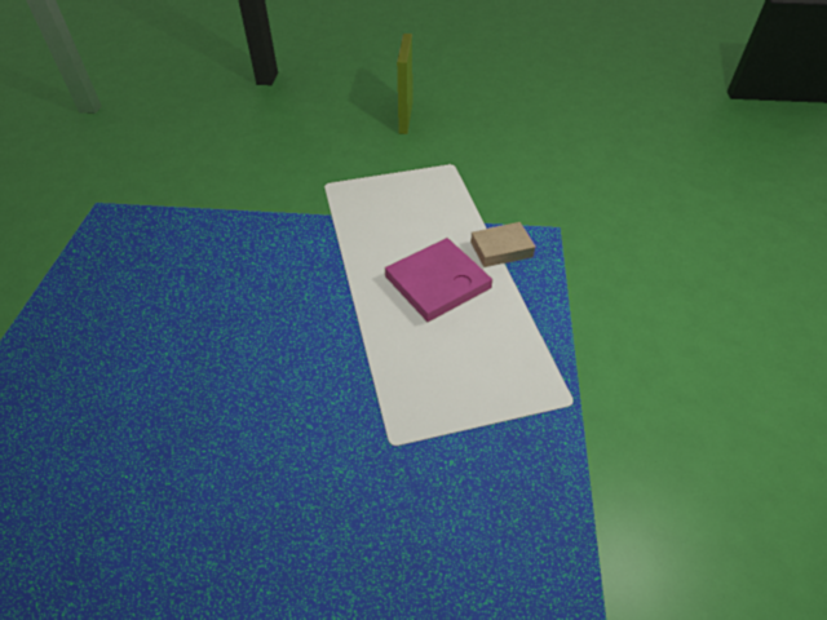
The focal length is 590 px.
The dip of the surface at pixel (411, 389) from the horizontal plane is 0 degrees.
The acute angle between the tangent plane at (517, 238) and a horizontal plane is 0 degrees.
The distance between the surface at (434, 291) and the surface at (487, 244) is 14.9 centimeters.
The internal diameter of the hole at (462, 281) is 3.1 centimeters.
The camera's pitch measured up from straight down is 41 degrees.
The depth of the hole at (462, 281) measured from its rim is 0.4 centimeters.
